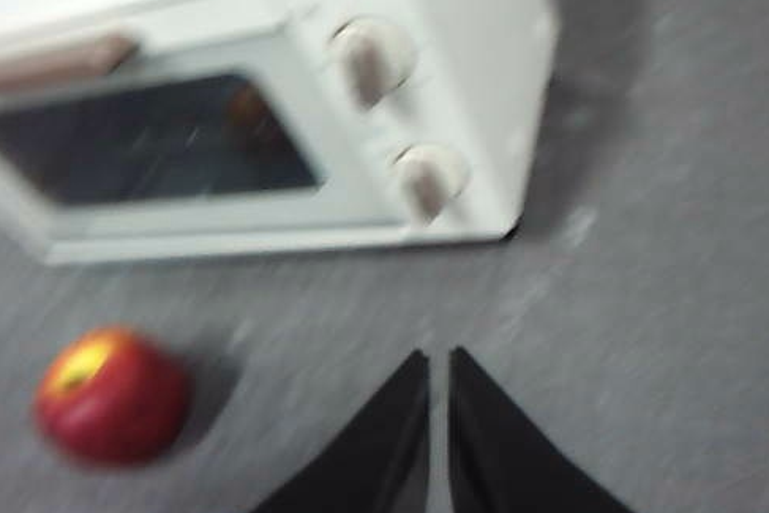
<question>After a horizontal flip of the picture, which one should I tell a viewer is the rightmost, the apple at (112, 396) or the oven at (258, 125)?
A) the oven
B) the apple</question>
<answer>B)</answer>
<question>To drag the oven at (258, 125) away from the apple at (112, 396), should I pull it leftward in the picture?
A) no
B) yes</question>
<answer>A)</answer>
